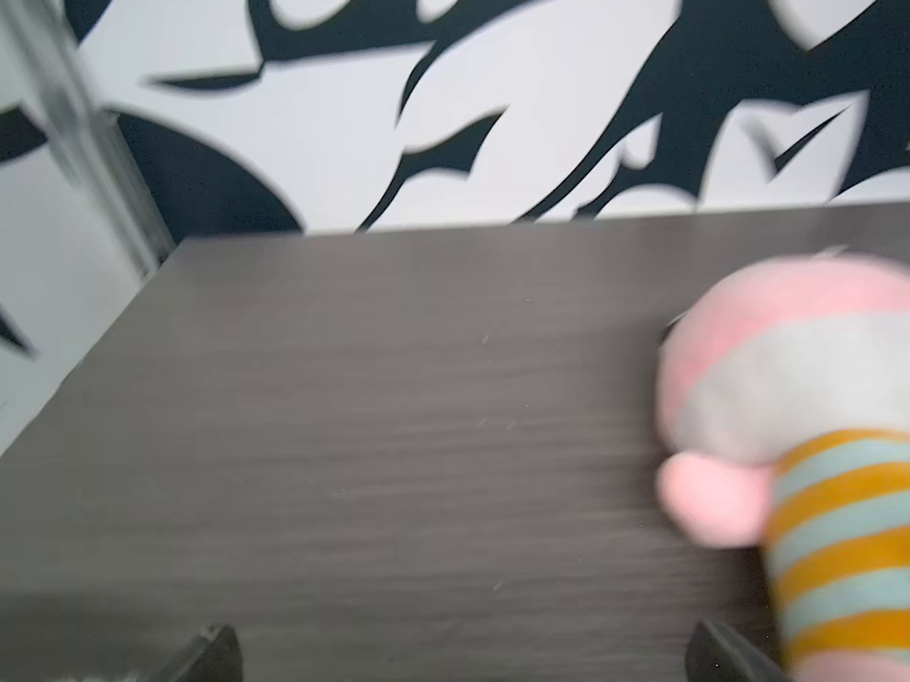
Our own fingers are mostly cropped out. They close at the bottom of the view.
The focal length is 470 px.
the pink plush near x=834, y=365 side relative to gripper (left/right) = right
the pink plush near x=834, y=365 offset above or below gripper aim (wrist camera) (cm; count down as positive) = -2.4
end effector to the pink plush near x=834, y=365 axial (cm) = 7.7
